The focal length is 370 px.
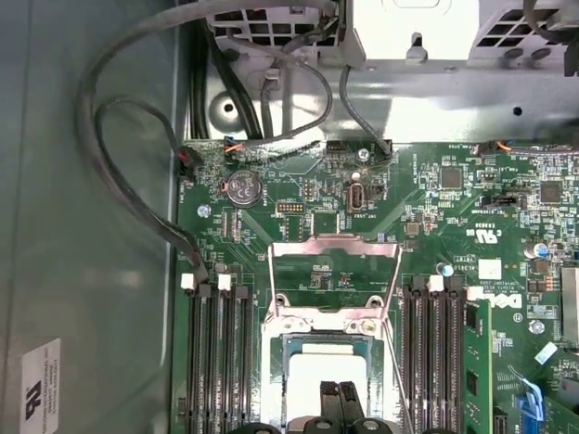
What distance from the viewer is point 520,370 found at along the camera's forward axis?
20.9cm

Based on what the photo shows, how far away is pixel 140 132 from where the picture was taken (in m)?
0.176

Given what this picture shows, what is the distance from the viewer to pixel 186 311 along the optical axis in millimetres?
217

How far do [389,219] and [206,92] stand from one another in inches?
5.68

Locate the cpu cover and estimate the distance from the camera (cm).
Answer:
(335,243), 16.6 cm

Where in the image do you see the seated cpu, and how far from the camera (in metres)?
(307, 375), 0.204 metres

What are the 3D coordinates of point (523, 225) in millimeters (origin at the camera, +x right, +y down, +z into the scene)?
(137, 5, 215)

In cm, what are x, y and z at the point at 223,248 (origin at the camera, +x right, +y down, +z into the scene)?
(-3.9, 1.9, 22.0)

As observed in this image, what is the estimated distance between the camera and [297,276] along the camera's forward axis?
0.711 feet

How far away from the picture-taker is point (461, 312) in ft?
0.673

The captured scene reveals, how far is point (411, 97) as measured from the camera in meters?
0.237

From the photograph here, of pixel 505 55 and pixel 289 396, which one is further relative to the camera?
pixel 505 55

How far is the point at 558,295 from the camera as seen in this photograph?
0.692 feet

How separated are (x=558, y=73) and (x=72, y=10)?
27.0 cm

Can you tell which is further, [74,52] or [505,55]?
[505,55]

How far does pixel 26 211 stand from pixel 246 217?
0.128 metres

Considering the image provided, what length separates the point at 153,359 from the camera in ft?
0.643

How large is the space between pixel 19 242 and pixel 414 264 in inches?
7.39
